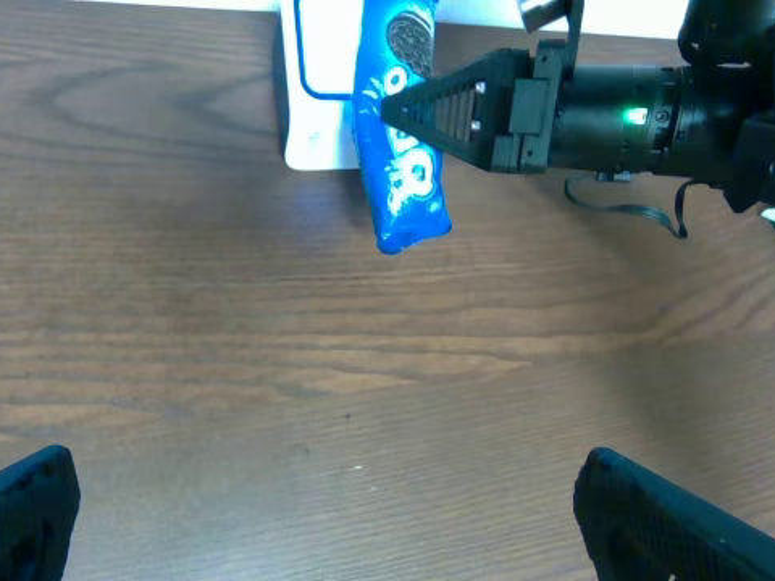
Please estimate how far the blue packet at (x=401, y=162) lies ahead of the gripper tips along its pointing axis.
The remaining forward travel before the fingers are even with the blue packet at (x=401, y=162) is 26.2 cm.
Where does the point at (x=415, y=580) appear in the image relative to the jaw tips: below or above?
The point at (x=415, y=580) appears below the jaw tips in the image.
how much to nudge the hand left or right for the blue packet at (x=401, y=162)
I need to move sideways to line up with the blue packet at (x=401, y=162), and the move is 4.8 cm to the right.
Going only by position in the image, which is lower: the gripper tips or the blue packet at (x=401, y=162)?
The gripper tips are lower in the image.
